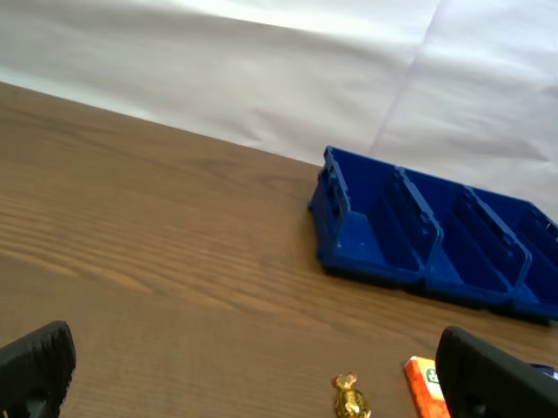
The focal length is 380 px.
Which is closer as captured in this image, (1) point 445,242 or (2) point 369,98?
(1) point 445,242

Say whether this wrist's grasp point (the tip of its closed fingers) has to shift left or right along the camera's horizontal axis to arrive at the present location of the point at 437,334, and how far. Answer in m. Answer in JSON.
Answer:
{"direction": "right", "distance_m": 0.160}

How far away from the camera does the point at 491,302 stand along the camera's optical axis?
1.356 ft

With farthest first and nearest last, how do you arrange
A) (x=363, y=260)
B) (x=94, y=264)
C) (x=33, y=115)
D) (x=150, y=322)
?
(x=33, y=115)
(x=363, y=260)
(x=94, y=264)
(x=150, y=322)

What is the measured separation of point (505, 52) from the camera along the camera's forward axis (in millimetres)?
543

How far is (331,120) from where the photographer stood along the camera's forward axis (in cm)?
58.7

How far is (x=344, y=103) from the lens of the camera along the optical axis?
574mm

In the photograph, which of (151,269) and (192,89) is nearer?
(151,269)

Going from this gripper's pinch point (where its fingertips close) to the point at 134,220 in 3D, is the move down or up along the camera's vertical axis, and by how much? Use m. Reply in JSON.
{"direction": "up", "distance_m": 0.025}

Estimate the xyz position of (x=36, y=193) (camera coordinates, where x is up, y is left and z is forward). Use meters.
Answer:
(0.016, 0.248, 0.365)

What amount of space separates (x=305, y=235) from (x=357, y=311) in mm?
117

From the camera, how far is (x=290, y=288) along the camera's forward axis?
0.366m

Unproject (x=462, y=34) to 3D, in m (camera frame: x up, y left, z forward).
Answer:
(0.237, -0.246, 0.529)

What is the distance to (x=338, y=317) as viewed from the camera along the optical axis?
35.4 cm

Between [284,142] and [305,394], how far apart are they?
413 millimetres

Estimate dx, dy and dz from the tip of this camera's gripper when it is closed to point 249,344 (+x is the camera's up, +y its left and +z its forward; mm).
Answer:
(-71, 16, 200)

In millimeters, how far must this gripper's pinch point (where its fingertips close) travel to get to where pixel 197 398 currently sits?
180

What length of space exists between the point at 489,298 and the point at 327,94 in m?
0.341

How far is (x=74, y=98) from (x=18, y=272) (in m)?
0.395

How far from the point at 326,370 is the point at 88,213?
26.7 cm

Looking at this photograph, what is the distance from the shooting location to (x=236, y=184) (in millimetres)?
503

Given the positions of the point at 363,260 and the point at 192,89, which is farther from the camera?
the point at 192,89

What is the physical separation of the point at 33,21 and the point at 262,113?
36.4cm

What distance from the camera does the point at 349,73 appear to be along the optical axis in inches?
21.66

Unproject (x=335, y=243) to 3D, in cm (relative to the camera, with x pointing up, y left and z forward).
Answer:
(-3.3, -5.4, 37.0)

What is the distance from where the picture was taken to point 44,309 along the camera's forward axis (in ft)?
0.856

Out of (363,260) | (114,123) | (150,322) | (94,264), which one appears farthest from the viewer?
(114,123)
